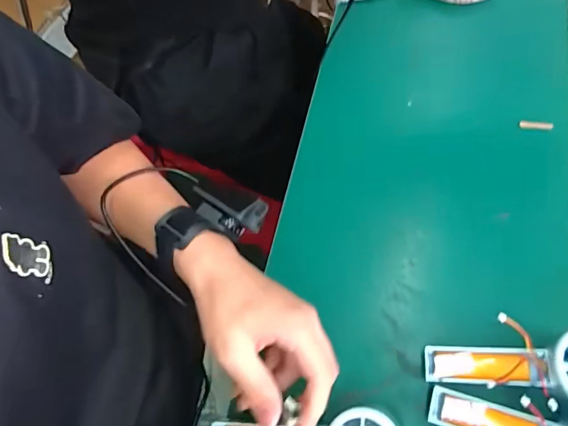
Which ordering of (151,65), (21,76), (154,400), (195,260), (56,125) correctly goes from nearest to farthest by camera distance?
(21,76), (56,125), (195,260), (154,400), (151,65)

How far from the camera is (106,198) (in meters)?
0.35

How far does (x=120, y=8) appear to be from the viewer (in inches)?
19.65

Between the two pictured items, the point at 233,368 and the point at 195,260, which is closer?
the point at 233,368

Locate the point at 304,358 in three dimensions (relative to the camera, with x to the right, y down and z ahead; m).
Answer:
(0.017, 0.100, 0.278)

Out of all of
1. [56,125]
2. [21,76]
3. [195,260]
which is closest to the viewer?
[21,76]

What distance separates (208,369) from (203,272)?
147mm

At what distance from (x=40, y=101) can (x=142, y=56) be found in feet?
1.00

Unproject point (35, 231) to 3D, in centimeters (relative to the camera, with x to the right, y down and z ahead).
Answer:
(-14.6, 1.0, 26.6)

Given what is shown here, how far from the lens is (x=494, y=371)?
0.976 ft

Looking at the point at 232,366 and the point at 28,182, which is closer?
the point at 28,182

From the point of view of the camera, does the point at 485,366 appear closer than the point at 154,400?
Yes

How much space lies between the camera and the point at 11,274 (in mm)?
244

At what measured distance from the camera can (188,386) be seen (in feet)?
1.32

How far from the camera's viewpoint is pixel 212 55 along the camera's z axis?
0.55 meters

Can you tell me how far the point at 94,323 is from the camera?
32.0 cm

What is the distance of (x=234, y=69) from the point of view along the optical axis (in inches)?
22.12

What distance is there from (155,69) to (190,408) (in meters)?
0.41

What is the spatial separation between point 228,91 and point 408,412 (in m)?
0.46

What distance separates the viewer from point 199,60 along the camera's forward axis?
547mm

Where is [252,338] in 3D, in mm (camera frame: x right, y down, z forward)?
(-19, 88, 289)

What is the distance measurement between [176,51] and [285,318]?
1.331 ft
